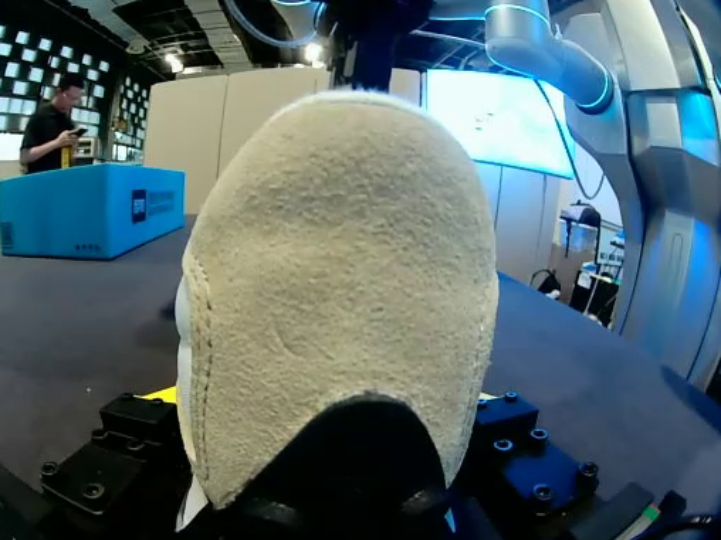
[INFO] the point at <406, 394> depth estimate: 2.0 inches
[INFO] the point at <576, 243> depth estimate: 90.3 inches
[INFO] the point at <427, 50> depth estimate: 151.5 inches
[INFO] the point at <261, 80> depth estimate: 78.1 inches
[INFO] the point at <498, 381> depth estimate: 7.1 inches
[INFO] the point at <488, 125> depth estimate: 65.7 inches
